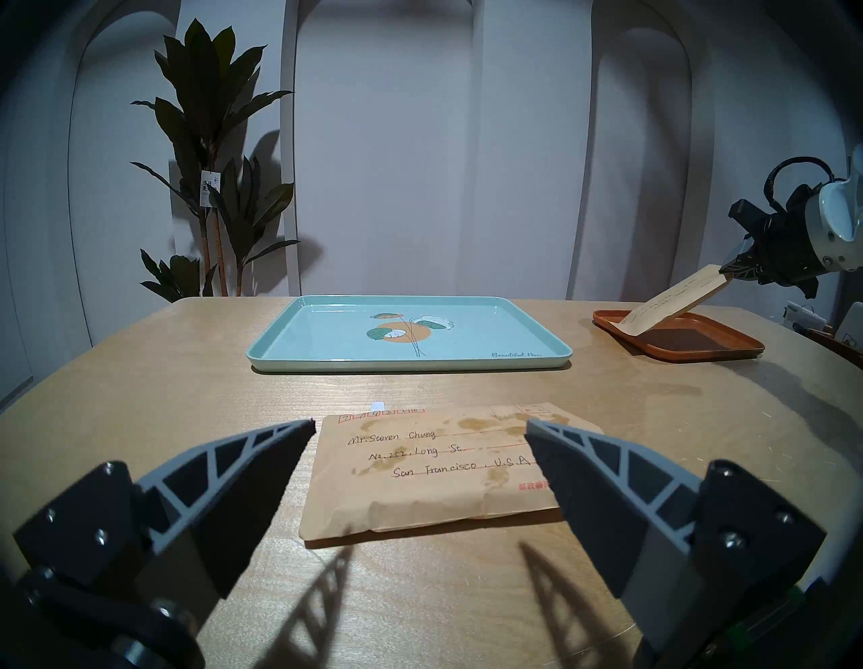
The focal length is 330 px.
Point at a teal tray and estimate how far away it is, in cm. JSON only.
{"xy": [325, 333], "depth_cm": 40.5}
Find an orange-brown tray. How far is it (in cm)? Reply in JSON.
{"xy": [687, 338], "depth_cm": 44.2}
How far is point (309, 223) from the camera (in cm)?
150.2
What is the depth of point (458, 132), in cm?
143.4
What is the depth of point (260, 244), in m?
1.320
